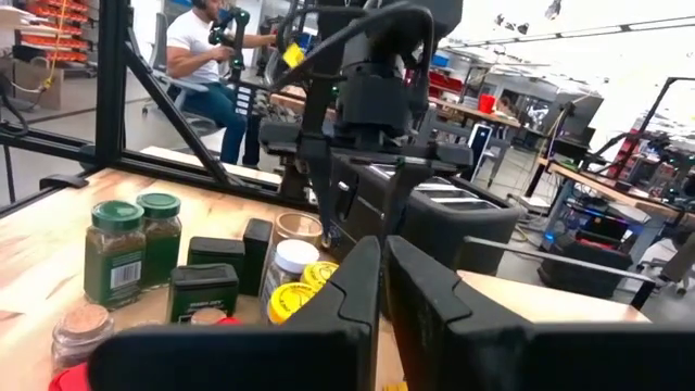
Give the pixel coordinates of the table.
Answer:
[241,215]

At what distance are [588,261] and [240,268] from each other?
2.784 metres

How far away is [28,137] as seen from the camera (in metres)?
0.681

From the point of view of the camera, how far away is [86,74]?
3876 millimetres

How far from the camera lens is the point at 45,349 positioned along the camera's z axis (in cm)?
30.7

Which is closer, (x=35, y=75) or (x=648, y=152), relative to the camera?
(x=648, y=152)

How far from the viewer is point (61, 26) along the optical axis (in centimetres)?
343.4

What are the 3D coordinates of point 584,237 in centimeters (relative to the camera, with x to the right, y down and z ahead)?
(181.6, 31.6, 266.3)

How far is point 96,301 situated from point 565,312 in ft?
1.471

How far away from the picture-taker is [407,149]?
30.8 centimetres

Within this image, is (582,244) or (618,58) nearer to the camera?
(582,244)

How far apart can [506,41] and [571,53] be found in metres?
0.762

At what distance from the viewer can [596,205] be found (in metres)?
3.076

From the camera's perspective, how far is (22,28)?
3.236 m

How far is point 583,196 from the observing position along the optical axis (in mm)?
3279

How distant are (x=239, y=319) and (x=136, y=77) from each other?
49.9 centimetres

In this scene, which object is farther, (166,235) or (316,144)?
(166,235)

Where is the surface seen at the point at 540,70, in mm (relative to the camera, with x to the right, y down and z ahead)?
(2410, -1559, 4347)
